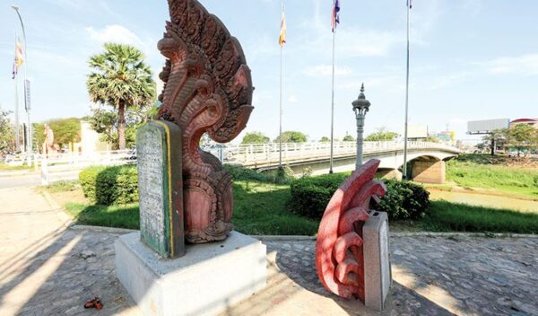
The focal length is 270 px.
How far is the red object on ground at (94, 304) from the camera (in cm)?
323.0
